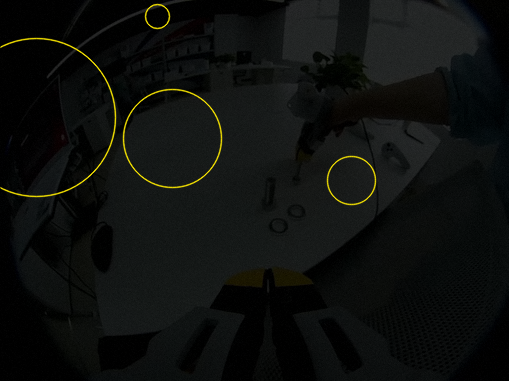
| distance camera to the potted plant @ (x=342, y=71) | 0.679 meters |
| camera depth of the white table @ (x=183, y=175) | 0.397 meters |
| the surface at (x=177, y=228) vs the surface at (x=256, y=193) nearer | the surface at (x=177, y=228) |
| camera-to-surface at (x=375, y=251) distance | 0.262 meters |
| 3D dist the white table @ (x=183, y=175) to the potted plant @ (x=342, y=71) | 0.936 meters |
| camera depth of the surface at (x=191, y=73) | 2.375 meters |
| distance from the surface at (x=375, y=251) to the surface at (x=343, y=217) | 0.099 meters |
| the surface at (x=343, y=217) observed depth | 0.319 meters |
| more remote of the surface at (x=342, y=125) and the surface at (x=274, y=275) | the surface at (x=342, y=125) |
